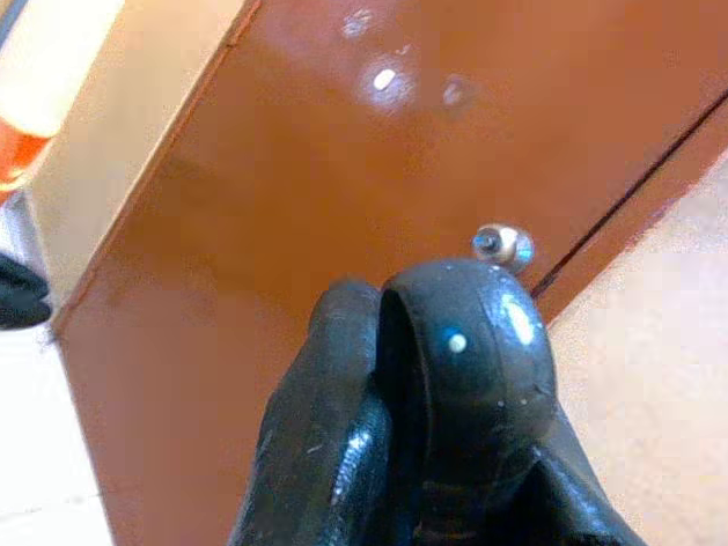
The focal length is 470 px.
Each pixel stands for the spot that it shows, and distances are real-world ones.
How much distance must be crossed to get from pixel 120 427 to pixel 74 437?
0.108m

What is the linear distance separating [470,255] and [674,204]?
216 mm

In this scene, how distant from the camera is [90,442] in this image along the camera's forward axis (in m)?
0.971

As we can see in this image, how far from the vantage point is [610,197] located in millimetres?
496

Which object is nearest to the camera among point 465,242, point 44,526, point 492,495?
point 492,495

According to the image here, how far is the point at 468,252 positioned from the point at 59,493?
2.845ft

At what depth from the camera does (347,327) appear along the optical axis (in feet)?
0.238

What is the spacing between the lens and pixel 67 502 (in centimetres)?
87.0

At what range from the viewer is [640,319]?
465 millimetres

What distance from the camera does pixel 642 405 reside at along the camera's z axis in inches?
17.59

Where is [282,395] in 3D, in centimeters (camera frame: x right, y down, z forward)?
(-1.1, 1.7, 6.5)

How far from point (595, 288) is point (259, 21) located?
807 millimetres

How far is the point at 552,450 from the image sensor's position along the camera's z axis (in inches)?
2.42

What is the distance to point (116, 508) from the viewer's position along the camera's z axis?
90.1 cm

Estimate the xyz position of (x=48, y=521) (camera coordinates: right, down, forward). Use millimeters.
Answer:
(-560, 440, 840)

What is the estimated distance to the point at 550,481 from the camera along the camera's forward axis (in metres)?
0.059

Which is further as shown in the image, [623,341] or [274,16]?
[274,16]

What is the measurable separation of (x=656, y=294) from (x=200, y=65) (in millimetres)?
955

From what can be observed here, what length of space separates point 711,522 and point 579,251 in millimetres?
264

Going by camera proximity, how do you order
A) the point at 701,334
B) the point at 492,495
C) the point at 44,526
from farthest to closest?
the point at 44,526
the point at 701,334
the point at 492,495

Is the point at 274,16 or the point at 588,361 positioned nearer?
the point at 588,361

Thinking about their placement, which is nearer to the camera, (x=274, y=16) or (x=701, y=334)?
(x=701, y=334)

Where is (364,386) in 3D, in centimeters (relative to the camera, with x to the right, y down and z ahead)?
(0.0, 1.5, 6.2)
